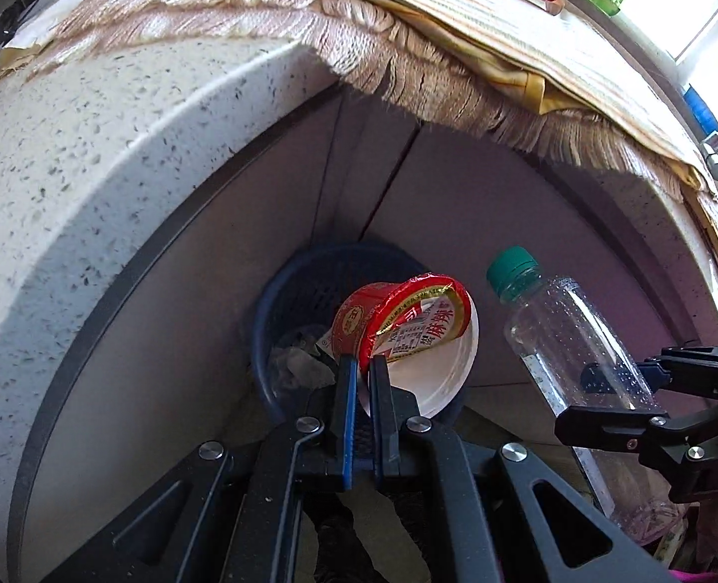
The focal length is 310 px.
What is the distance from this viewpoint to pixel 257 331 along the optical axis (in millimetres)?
280

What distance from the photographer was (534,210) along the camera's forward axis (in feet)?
0.71

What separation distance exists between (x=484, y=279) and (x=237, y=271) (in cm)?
25.8

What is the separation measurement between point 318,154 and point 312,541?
0.90 m

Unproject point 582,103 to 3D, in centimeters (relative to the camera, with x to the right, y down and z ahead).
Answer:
(11.5, -9.6, 10.5)

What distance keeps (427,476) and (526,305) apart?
11.4cm

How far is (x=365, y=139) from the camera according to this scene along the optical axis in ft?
0.86

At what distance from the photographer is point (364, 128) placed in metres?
0.25

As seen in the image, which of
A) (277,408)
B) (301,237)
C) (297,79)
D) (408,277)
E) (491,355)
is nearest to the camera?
(297,79)

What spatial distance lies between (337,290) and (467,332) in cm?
29.3

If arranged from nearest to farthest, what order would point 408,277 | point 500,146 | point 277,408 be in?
point 500,146 → point 277,408 → point 408,277

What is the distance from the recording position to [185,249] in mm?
129

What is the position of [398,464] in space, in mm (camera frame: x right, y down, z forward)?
(10, 42, 67)

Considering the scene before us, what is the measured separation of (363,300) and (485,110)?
4.15 inches

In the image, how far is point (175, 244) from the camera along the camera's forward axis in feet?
0.39

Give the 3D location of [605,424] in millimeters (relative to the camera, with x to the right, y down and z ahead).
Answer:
(101, 55, 87)

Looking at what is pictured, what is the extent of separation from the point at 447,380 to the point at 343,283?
0.28 meters

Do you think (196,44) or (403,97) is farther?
(403,97)

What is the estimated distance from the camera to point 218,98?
0.06m

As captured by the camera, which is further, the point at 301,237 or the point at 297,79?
the point at 301,237

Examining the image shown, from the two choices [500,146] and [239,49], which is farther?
[500,146]

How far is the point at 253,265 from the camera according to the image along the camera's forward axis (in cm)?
23.6

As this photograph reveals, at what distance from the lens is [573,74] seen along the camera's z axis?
3.97 inches
